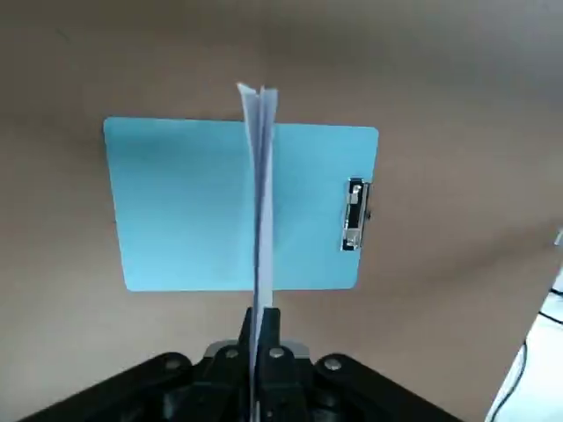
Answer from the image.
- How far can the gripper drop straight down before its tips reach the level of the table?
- 27.1 cm.
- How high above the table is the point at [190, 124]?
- 0.0 cm.
